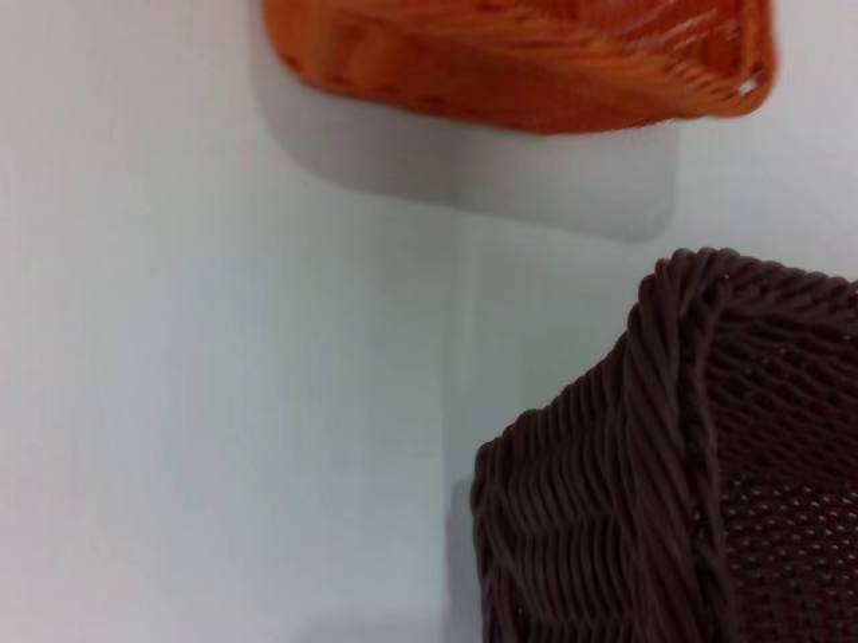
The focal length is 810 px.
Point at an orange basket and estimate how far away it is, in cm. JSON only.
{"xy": [534, 66], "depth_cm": 24.8}
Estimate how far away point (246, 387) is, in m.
0.278
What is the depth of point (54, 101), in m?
0.271
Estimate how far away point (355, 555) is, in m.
0.283
